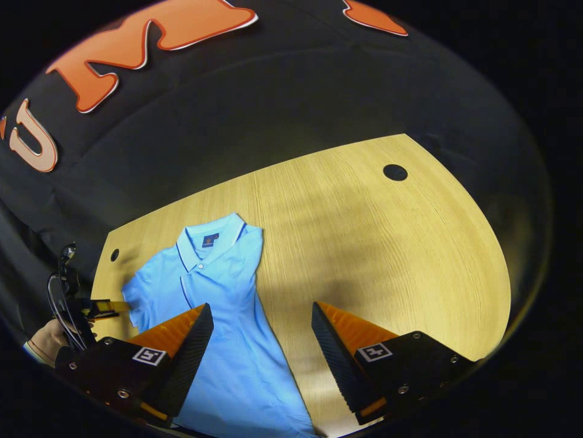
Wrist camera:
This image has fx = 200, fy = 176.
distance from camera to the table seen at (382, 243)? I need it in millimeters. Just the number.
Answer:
288
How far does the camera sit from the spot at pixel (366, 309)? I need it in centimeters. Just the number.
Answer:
23.3
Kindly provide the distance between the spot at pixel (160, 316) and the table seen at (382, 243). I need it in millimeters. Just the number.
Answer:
442
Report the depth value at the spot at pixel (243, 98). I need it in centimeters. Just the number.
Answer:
27.4
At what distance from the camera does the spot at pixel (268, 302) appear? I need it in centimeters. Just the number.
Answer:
27.3
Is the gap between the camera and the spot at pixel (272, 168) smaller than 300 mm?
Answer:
No
